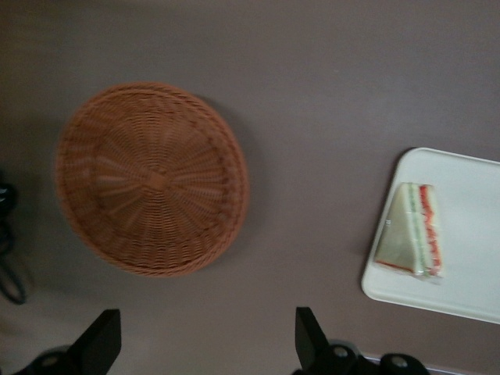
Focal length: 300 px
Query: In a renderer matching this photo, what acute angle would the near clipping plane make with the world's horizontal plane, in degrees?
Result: 12°
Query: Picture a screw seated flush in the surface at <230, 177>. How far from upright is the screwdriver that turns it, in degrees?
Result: 46°
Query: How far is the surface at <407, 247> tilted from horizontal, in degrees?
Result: 85°
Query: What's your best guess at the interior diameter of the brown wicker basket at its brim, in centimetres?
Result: 27.5 cm
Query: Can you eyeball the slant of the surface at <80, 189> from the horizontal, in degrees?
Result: 49°
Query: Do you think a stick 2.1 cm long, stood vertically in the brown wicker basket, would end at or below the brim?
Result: yep
